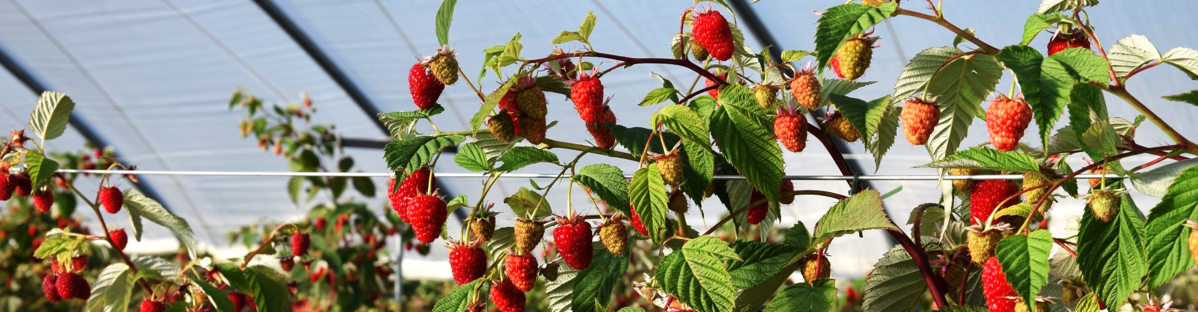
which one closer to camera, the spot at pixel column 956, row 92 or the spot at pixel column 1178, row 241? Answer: spot at pixel column 1178, row 241
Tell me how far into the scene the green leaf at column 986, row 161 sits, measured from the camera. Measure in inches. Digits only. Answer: 31.3
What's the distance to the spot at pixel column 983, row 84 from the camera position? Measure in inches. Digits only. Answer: 32.3
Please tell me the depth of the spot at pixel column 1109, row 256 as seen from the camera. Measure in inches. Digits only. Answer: 30.5
